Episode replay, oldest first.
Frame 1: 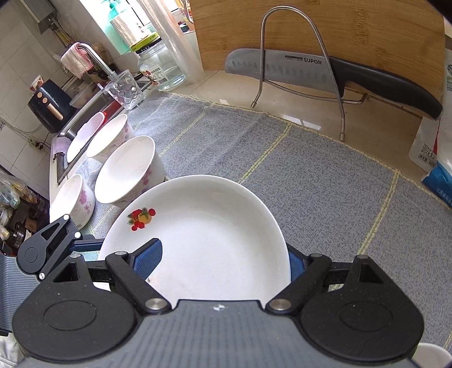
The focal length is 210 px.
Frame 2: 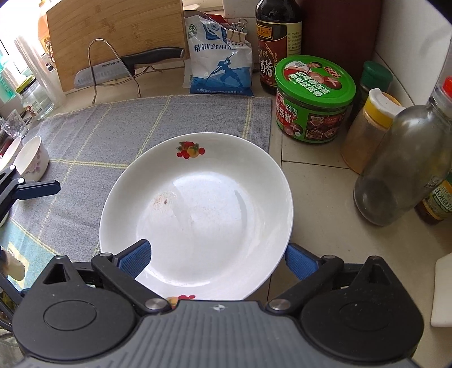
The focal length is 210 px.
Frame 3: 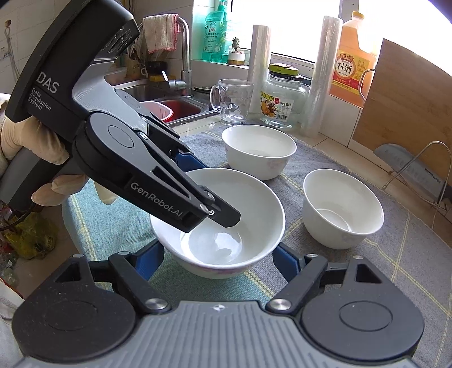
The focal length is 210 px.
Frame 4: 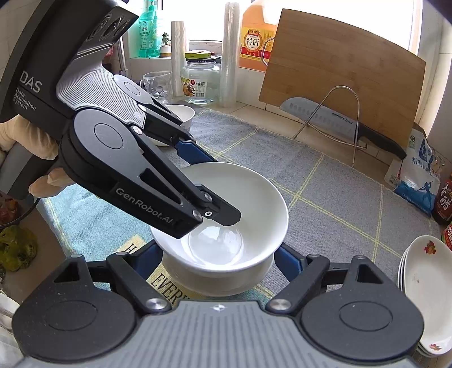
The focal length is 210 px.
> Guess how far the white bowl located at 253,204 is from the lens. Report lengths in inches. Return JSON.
{"result_in": 7.0}
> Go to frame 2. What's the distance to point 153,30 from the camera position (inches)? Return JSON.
{"result_in": 11.4}
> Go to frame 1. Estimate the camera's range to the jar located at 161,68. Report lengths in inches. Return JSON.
{"result_in": 16.3}
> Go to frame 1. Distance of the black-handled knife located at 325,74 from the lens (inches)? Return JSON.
{"result_in": 7.2}
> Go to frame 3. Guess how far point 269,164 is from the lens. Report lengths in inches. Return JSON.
{"result_in": 10.5}
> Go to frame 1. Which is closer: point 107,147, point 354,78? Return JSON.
{"result": "point 354,78"}
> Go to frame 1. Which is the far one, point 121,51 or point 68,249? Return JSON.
{"result": "point 121,51"}
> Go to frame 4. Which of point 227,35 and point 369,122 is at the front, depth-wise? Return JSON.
{"result": "point 369,122"}
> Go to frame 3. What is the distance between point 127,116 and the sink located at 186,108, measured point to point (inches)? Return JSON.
{"result_in": 19.6}
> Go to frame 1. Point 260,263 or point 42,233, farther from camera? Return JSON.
{"result": "point 42,233"}
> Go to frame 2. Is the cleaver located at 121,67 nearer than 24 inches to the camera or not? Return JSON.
{"result": true}
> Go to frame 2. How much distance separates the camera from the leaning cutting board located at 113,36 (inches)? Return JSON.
{"result_in": 11.6}
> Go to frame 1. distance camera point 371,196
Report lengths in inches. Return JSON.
{"result_in": 6.5}
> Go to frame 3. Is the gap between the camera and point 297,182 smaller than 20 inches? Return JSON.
{"result": true}
